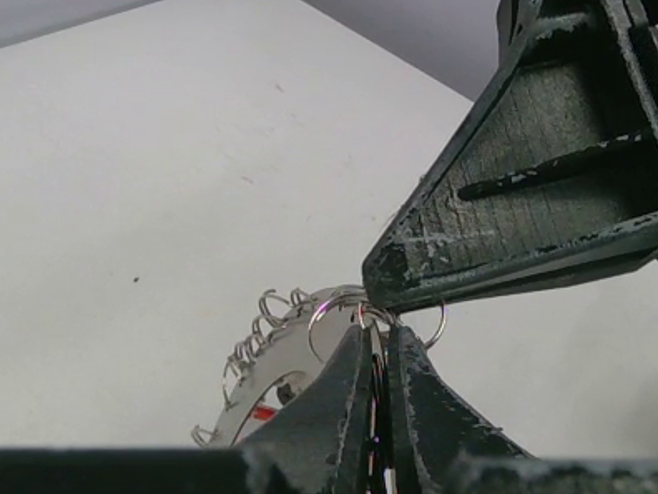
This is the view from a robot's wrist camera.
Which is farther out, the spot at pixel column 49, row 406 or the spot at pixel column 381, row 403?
the spot at pixel column 49, row 406
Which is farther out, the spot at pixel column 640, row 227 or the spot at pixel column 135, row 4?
the spot at pixel column 135, row 4
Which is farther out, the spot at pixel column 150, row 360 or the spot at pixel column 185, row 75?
the spot at pixel column 185, row 75
